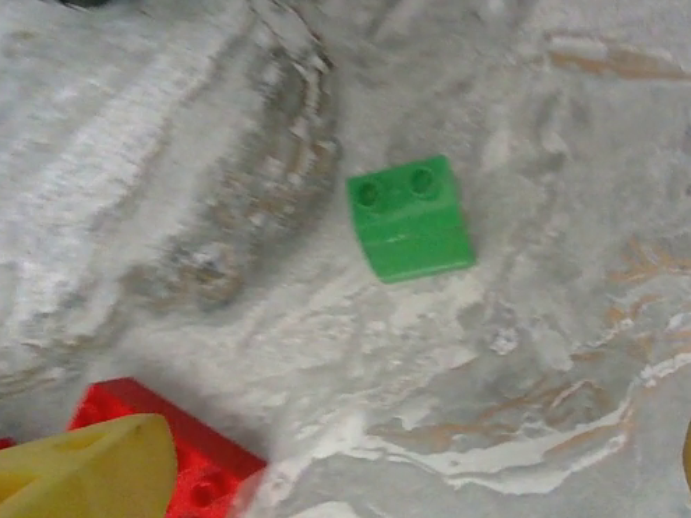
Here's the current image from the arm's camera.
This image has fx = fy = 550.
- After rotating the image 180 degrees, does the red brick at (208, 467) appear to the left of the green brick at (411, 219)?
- No.
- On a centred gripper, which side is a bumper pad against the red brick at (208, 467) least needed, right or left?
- Right.
